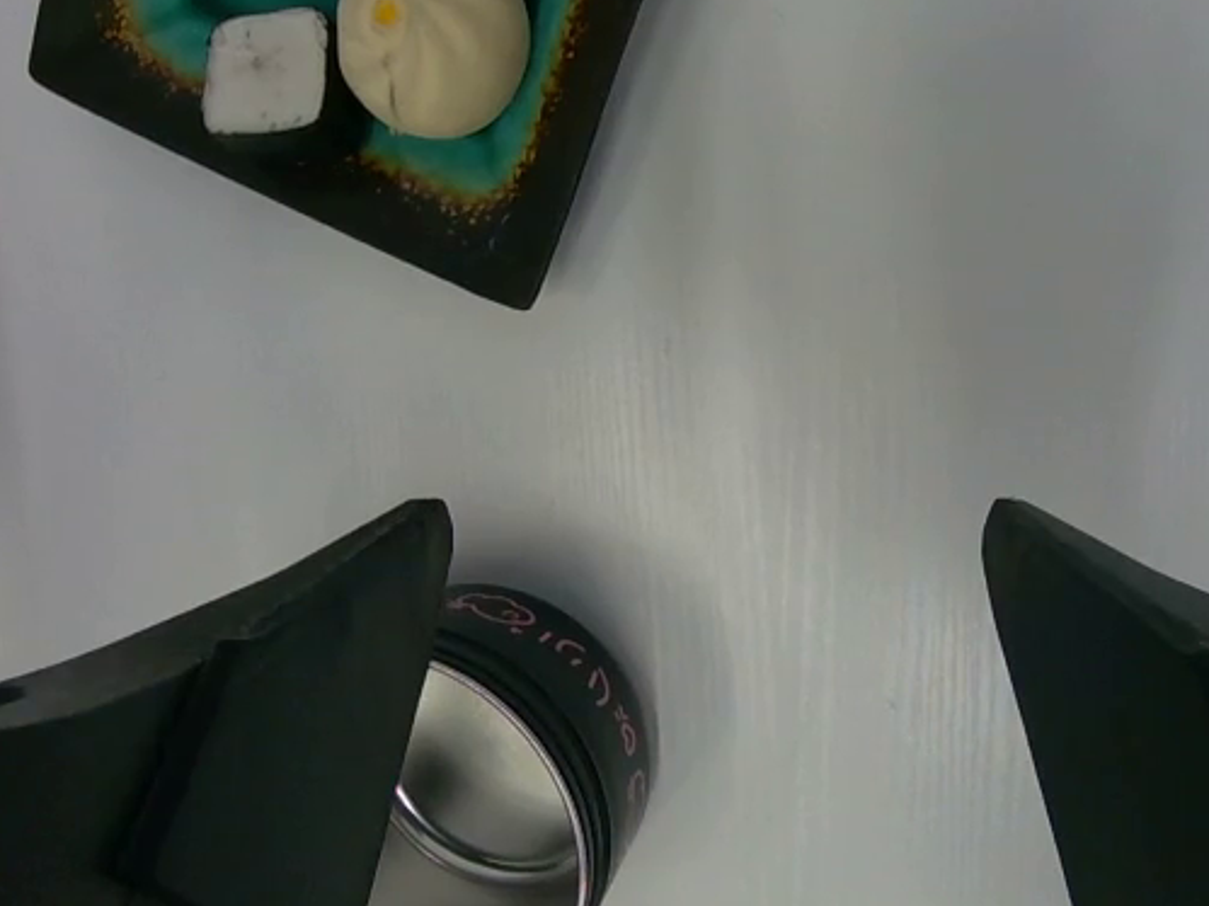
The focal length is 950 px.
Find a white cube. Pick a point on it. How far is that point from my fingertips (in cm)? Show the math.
Where the fingertips would meet: pixel (713, 521), depth: about 14.9 cm
White cube: pixel (267, 71), depth: about 28.2 cm
Ahead = object depth - fingertip depth = 28.2 - 14.9 = 13.3 cm
Right of the fingertips: about -13.5 cm
Down from the fingertips: about -11.7 cm
Straight-line distance = sqrt(ahead^2 + right^2 + down^2) = sqrt(13.3^2 + (-13.5)^2 + (-11.7)^2) = 22.3 cm
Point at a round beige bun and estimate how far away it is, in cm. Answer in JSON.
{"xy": [437, 30], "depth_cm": 26.2}
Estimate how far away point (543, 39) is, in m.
0.28
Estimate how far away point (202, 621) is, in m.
0.10
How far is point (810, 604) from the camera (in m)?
0.30
